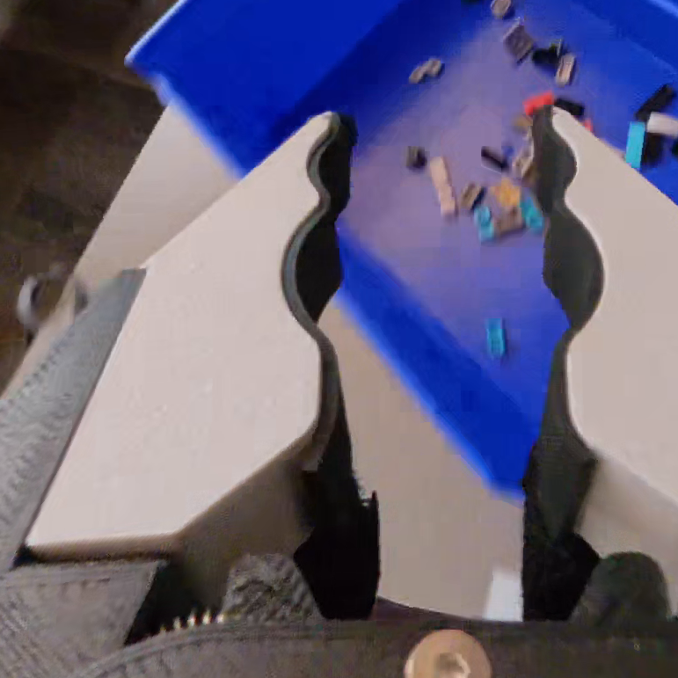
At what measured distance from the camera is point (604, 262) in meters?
0.090

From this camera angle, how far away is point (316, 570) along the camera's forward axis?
0.331 metres

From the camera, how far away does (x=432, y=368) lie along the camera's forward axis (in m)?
0.291

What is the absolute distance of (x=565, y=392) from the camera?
7.6 cm

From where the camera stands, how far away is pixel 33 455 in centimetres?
7.9

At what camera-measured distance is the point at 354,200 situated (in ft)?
1.324

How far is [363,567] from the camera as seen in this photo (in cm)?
35.2

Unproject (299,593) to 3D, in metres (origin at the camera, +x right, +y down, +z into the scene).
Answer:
(-0.002, 0.020, 0.066)

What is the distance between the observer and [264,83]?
0.412m

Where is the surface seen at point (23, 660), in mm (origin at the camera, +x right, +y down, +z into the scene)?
(-23, 23, 66)

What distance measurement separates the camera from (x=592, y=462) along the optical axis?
7.0 centimetres

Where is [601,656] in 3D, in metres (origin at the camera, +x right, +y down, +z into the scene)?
(0.020, 0.022, 0.055)
